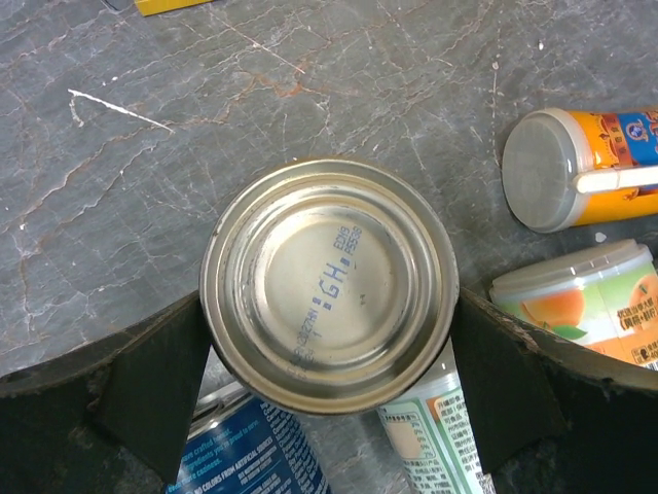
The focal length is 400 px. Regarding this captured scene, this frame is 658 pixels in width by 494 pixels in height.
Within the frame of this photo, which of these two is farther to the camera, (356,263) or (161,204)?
(161,204)

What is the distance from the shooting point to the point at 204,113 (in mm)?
246

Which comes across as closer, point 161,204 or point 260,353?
point 260,353

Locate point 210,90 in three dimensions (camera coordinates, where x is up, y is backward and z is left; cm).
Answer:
(9.7, -24.9, 7.8)

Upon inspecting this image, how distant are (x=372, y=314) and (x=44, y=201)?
0.706 feet

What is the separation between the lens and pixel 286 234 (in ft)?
0.424

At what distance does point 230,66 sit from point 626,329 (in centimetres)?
25.5

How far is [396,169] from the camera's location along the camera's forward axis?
24.9 centimetres

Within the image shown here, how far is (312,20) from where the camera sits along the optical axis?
0.852 feet

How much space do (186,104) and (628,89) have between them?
0.292 m

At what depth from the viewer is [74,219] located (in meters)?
0.232

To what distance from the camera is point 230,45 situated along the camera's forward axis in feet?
0.832

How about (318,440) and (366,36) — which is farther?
(366,36)

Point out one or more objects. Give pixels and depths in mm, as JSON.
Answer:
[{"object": "pale-green can", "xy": [432, 444], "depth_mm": 171}, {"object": "blue-labelled can", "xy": [329, 283], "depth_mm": 129}]

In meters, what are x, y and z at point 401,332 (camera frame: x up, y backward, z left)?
(-0.028, -0.128, -0.021)

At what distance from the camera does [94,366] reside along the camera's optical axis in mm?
82

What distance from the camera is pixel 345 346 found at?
0.127 meters

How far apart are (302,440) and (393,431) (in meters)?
0.041
